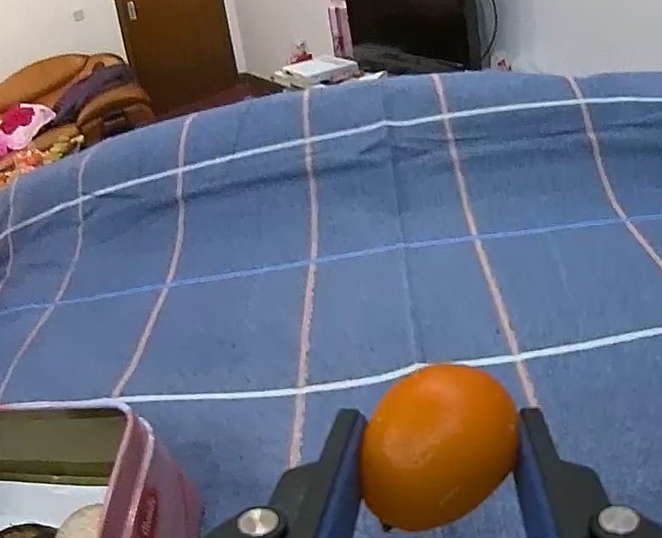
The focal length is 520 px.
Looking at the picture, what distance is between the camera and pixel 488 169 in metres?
0.293

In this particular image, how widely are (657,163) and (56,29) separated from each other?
13.946 ft

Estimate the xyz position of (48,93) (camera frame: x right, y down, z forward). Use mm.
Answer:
(-2044, -1214, 3093)

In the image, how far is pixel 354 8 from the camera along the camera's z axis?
1.886 metres

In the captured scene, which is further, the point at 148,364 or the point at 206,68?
the point at 206,68

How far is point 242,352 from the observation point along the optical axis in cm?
23.2

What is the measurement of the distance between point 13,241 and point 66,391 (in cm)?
20.7

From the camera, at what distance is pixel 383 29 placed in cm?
176.6

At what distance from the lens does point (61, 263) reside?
342 mm

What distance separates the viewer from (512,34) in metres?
1.400

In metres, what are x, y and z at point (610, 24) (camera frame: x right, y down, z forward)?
(0.674, -0.641, 1.062)

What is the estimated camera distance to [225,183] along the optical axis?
0.325m

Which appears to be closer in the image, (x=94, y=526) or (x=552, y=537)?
(x=552, y=537)

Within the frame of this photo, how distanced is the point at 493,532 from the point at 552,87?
0.898ft

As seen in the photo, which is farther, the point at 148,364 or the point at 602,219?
the point at 602,219

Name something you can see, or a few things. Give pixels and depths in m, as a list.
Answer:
- blue checked cloth (454,241): 0.268 m
- open pink tin (151,476): 0.141 m

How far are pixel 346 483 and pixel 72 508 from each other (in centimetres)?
14.5

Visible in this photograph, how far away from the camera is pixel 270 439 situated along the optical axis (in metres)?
0.186
